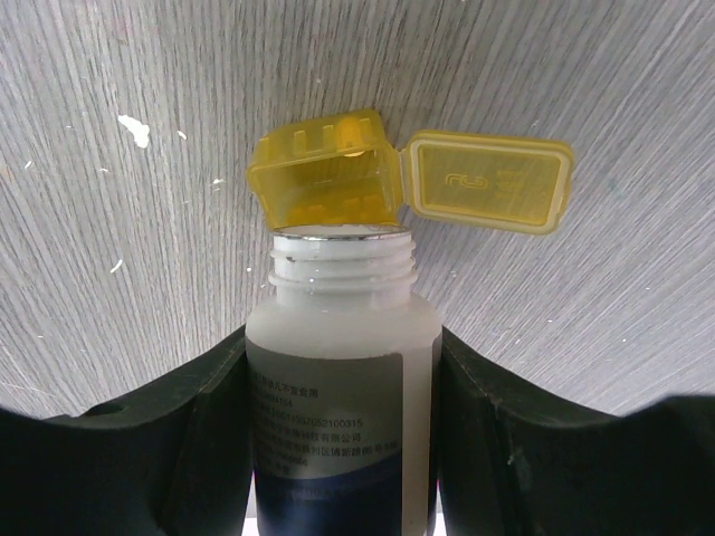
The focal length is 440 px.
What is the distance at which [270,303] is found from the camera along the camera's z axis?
10.4 centimetres

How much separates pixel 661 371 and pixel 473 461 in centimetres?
26.6

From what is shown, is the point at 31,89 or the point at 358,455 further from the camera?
the point at 31,89

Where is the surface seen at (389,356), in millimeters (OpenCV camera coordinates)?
(8, 18, 93)

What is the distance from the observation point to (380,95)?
12.4 centimetres

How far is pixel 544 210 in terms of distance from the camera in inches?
4.46

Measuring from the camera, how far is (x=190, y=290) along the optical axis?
18.5cm

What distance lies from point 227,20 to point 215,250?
0.084 m

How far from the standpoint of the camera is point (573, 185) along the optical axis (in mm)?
155

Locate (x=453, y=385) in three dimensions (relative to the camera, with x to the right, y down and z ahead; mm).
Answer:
(23, 26, 99)

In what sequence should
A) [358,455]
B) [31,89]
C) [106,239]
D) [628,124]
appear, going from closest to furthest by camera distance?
[358,455] → [31,89] → [628,124] → [106,239]

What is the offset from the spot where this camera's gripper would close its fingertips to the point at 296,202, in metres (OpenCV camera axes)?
(-0.014, -0.038, -0.022)

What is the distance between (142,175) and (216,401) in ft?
0.279

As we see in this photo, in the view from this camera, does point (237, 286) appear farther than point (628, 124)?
Yes

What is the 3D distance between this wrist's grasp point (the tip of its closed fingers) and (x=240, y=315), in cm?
7.1

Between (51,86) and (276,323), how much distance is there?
8.9 centimetres

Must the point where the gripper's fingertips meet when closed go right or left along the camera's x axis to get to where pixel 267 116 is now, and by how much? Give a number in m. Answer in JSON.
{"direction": "left", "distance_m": 0.022}

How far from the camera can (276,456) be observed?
0.100m

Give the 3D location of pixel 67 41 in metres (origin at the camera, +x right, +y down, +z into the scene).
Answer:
(-0.070, -0.057, 0.107)

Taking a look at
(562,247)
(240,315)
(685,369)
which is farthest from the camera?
(685,369)

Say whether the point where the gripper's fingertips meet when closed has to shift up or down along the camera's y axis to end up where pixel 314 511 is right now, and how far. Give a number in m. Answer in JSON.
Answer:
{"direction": "down", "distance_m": 0.036}

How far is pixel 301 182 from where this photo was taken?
12.5cm

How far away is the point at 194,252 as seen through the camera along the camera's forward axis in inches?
6.60

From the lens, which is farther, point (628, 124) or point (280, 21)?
point (628, 124)

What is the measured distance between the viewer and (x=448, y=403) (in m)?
0.104

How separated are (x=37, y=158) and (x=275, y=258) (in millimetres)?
88

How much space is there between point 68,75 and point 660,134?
0.580 ft
